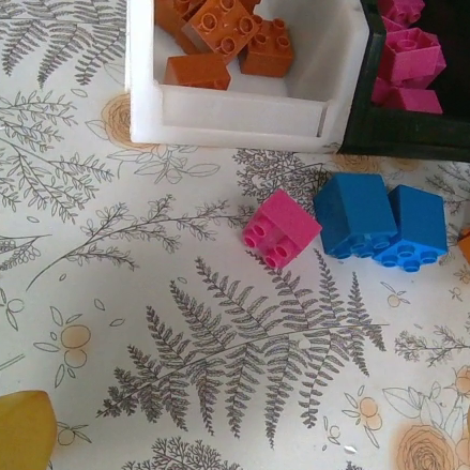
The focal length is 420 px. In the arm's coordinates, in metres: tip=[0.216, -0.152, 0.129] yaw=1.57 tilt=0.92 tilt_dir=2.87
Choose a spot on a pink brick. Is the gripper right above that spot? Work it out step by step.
Pink brick: at (414, 100)
Spot straight below the gripper: (177, 426)
Gap right in the picture ≈ 0.141 m
Gap up in the picture ≈ 0.203 m
Picture right, in the arm's axes = (cos(yaw), sin(yaw)) = (cos(1.57), sin(1.57)) = (0.001, 1.000)
Picture up, in the arm's axes = (-sin(yaw), cos(yaw)) = (-1.000, 0.001)
Move = gap right × picture right + gap up × picture up = 0.141 × (0.001, 1.000) + 0.203 × (-1.000, 0.001) = (-0.203, 0.141) m
Target = tip + move = (0.216, -0.152) + (-0.203, 0.141) = (0.013, -0.011) m
Length of the move = √((-0.203)² + 0.141²) = 0.247 m
Lined up (within 0.02 m)? 0.247 ≥ 0.02, so no
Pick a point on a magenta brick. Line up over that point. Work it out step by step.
Magenta brick: at (412, 51)
Spot straight below the gripper: (177, 426)
Gap right in the picture ≈ 0.128 m
Gap up in the picture ≈ 0.222 m
Picture right, in the arm's axes = (cos(yaw), sin(yaw)) = (cos(1.57), sin(1.57)) = (0.001, 1.000)
Picture up, in the arm's axes = (-sin(yaw), cos(yaw)) = (-1.000, 0.001)
Move = gap right × picture right + gap up × picture up = 0.128 × (0.001, 1.000) + 0.222 × (-1.000, 0.001) = (-0.222, 0.128) m
Target = tip + move = (0.216, -0.152) + (-0.222, 0.128) = (-0.006, -0.024) m
Length of the move = √((-0.222)² + 0.128²) = 0.256 m
Lined up to begin with (within 0.02 m)? 0.256 ≥ 0.02, so no
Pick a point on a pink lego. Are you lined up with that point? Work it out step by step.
Pink lego: at (282, 228)
Spot straight below the gripper: (177, 426)
Gap right in the picture ≈ 0.042 m
Gap up in the picture ≈ 0.092 m
Picture right, in the arm's axes = (cos(yaw), sin(yaw)) = (cos(1.57), sin(1.57)) = (0.001, 1.000)
Picture up, in the arm's axes = (-sin(yaw), cos(yaw)) = (-1.000, 0.001)
Move = gap right × picture right + gap up × picture up = 0.042 × (0.001, 1.000) + 0.092 × (-1.000, 0.001) = (-0.092, 0.042) m
Target = tip + move = (0.216, -0.152) + (-0.092, 0.042) = (0.124, -0.110) m
Length of the move = √((-0.092)² + 0.042²) = 0.101 m
Lined up (within 0.02 m)? 0.101 ≥ 0.02, so no
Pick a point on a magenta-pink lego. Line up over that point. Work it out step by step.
Magenta-pink lego: at (403, 14)
Spot straight below the gripper: (177, 426)
Gap right in the picture ≈ 0.152 m
Gap up in the picture ≈ 0.298 m
Picture right, in the arm's axes = (cos(yaw), sin(yaw)) = (cos(1.57), sin(1.57)) = (0.001, 1.000)
Picture up, in the arm's axes = (-sin(yaw), cos(yaw)) = (-1.000, 0.001)
Move = gap right × picture right + gap up × picture up = 0.152 × (0.001, 1.000) + 0.298 × (-1.000, 0.001) = (-0.298, 0.152) m
Target = tip + move = (0.216, -0.152) + (-0.298, 0.152) = (-0.082, 0.000) m
Length of the move = √((-0.298)² + 0.152²) = 0.335 m
Lined up to begin with (within 0.02 m)? 0.335 ≥ 0.02, so no
